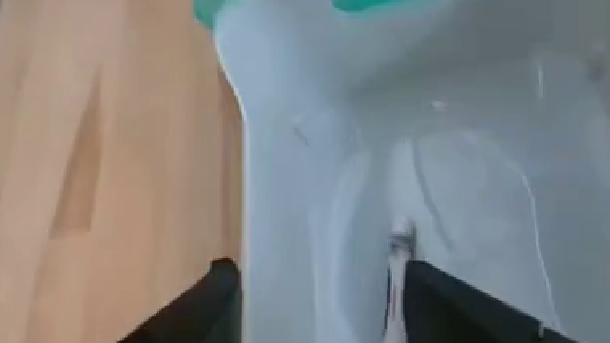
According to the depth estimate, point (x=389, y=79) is 242 mm from the camera.
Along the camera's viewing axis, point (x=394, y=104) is 241 mm out.
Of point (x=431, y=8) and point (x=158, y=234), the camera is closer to point (x=431, y=8).
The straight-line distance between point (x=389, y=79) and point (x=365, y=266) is 87 mm.
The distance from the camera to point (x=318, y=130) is 245 mm.
